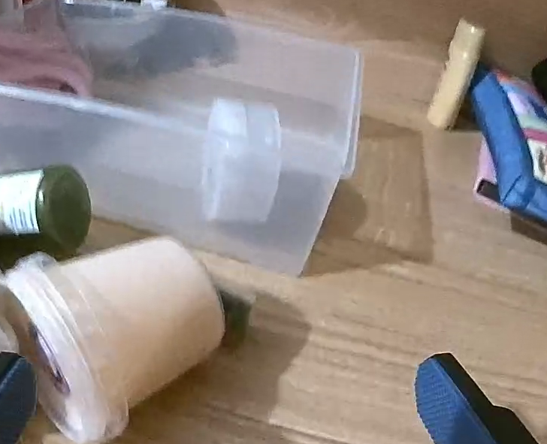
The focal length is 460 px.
Q: How far from the camera would you say the spot located at (457,74) is, in centimeters?
A: 36.9
Q: How far away does the peach cup located at (134,325) sit from the point where this was shot, in centimeters?
A: 14.3
Q: How far is point (237,169) from where the picture was taken, in centimeters?
A: 20.4
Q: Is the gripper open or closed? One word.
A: Open
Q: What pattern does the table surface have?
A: Wood grain
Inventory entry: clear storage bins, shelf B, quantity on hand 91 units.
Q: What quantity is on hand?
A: 91 units
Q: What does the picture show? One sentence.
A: A peach-coloured container with a clear rim lies on its side on a wooden surface beside a translucent plastic bin, with a dark green item and a blue package nearby.
Q: Calculate the distance from the spot located at (457,74) to the pink cloth located at (21,62). I need it in centimeters.
A: 34.6
